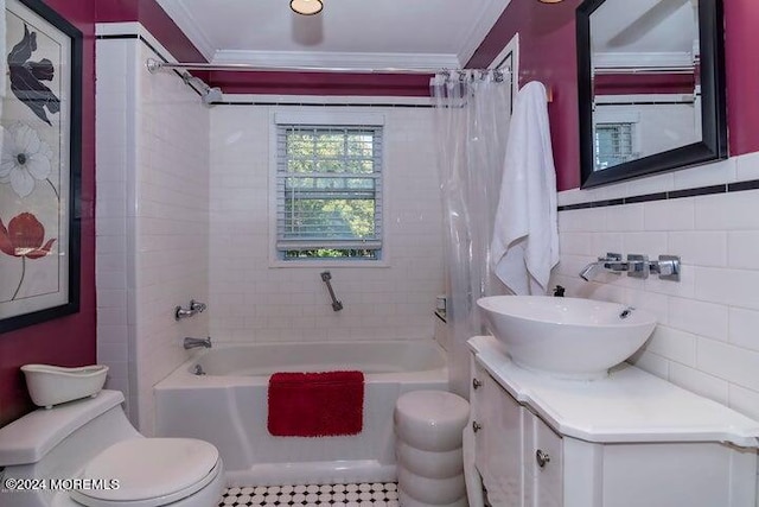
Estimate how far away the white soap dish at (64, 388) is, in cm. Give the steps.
Endpoints: (20, 370), (108, 371)
Real span ≈ 32.0 cm
Apparent span = √((108 − 20)² + (371 − 370)²) = 88 px
Focal length ≈ 400 px
Distance = focal length × real span ÷ apparent span = 400 × 32.0 ÷ 88 = 145.5 cm
